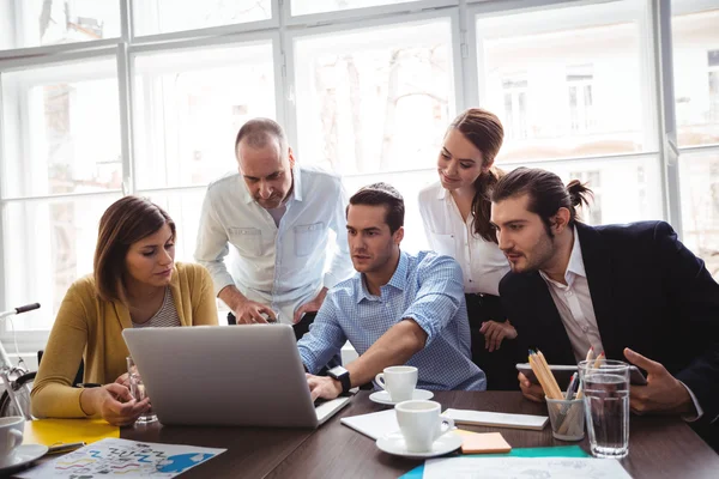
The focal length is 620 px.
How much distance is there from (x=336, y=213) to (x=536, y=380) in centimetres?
145

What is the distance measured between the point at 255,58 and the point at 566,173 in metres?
1.75

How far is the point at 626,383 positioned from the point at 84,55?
3389mm

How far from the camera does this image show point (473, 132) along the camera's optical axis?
2.22 meters

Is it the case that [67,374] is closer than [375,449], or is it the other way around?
[375,449]

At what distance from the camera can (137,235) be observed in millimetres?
1935

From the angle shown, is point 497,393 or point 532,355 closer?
point 532,355

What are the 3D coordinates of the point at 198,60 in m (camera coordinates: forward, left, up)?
(3.48, 0.90, 1.01)

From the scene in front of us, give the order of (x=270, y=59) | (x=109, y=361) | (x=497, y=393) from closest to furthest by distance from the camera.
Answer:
(x=497, y=393)
(x=109, y=361)
(x=270, y=59)

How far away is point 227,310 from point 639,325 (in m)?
2.43

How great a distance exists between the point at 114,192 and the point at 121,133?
337mm

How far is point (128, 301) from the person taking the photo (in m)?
1.98

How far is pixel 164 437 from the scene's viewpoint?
129 cm

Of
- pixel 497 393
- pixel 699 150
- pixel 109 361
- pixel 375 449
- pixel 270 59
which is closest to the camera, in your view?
pixel 375 449

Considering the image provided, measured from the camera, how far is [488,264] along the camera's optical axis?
232cm

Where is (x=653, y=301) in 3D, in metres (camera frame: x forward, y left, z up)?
(1.66, -0.79, -0.17)

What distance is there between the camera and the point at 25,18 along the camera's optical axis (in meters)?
3.71

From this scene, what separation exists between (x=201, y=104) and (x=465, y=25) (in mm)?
1519

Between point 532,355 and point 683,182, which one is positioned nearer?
point 532,355

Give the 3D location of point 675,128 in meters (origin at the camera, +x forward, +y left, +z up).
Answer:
(2.79, -1.42, 0.50)

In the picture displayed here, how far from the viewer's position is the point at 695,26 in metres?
2.89

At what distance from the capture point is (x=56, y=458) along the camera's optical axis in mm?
1196

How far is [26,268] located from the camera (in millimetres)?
3750
